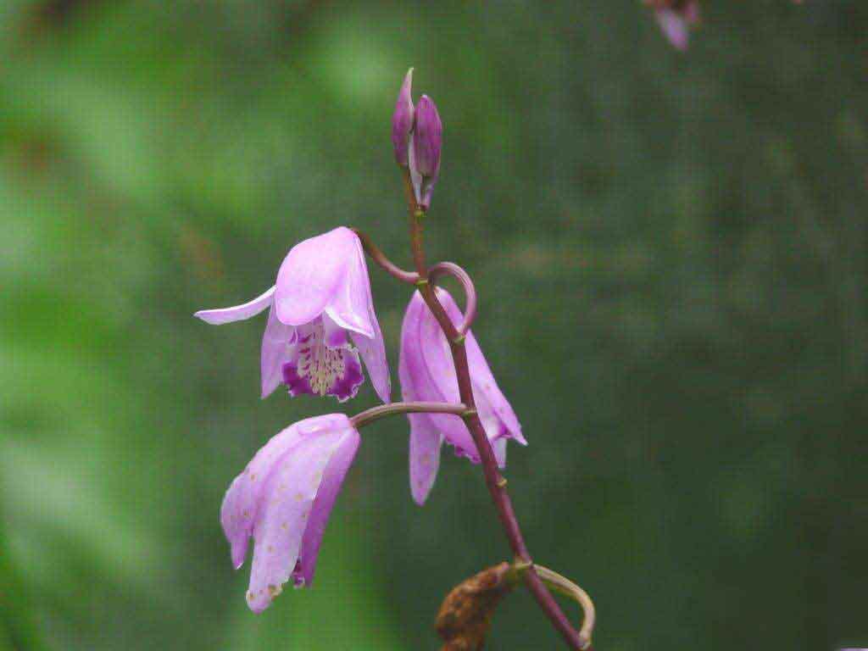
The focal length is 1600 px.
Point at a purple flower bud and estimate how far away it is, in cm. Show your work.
Pixel: (403, 119)
Opposite edges: (398, 164), (410, 68)
Span in pixels = √((410 − 398)² + (164 − 68)²) = 97 px
True span ≈ 1.4 cm
Distance = focal length × true span ÷ span in pixels = 1600 × 1.4 ÷ 97 = 23.1 cm
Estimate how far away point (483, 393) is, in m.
0.250
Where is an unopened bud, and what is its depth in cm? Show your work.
Pixel: (426, 150)
Opposite edges: (424, 209), (427, 96)
Span in pixels = √((427 − 424)² + (209 − 96)²) = 113 px
True span ≈ 1.7 cm
Distance = focal length × true span ÷ span in pixels = 1600 × 1.7 ÷ 113 = 24.1 cm
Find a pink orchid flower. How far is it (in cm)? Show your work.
Pixel: (443, 386)
Opposite edges: (418, 292), (459, 456)
Span in pixels = √((459 − 418)² + (456 − 292)²) = 169 px
True span ≈ 2.6 cm
Distance = focal length × true span ÷ span in pixels = 1600 × 2.6 ÷ 169 = 24.6 cm
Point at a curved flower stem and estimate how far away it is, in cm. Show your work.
Pixel: (405, 409)
Opposite edges: (350, 419), (465, 405)
Span in pixels = √((465 − 350)² + (419 − 405)²) = 116 px
True span ≈ 1.7 cm
Distance = focal length × true span ÷ span in pixels = 1600 × 1.7 ÷ 116 = 23.4 cm
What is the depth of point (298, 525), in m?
0.237
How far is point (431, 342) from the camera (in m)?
0.250
